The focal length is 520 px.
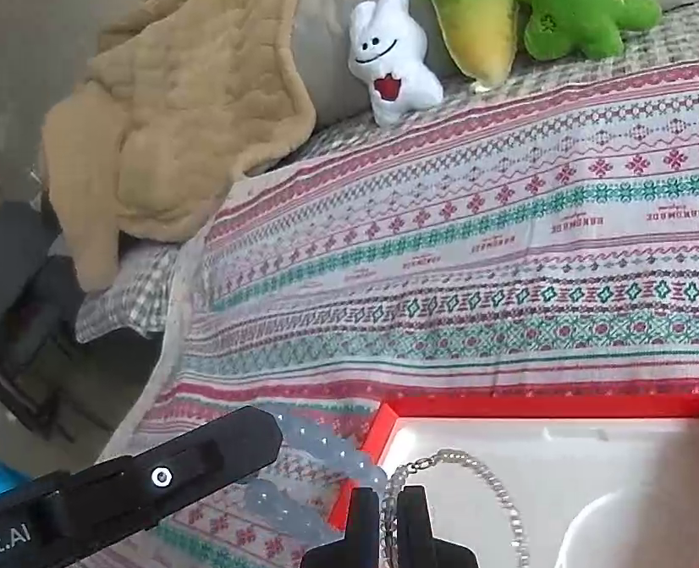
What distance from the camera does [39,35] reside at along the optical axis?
68.20 inches

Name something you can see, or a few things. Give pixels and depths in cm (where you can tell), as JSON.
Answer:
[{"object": "beige blanket", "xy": [184, 96], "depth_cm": 96.3}, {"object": "silver bead chain", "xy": [505, 501]}]

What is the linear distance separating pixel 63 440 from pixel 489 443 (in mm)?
2103

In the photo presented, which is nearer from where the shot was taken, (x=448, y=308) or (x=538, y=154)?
(x=448, y=308)

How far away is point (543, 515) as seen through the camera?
0.19 meters

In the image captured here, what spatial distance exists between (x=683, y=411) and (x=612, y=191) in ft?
0.66

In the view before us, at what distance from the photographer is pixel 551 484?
198 mm

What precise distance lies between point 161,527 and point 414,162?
40.1 centimetres

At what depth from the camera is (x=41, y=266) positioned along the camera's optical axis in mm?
1432

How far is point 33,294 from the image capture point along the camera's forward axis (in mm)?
1479

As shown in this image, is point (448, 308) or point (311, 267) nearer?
point (448, 308)

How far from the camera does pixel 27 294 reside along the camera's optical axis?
4.835ft

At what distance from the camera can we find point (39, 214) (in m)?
1.48

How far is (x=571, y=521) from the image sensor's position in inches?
7.12

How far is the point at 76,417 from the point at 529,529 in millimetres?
2039

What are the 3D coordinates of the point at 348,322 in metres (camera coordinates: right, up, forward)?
(-0.001, -0.031, 0.411)

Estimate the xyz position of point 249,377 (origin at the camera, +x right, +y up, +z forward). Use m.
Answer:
(-0.094, -0.085, 0.478)

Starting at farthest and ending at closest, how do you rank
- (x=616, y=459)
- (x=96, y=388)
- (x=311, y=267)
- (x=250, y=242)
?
(x=96, y=388) → (x=250, y=242) → (x=311, y=267) → (x=616, y=459)
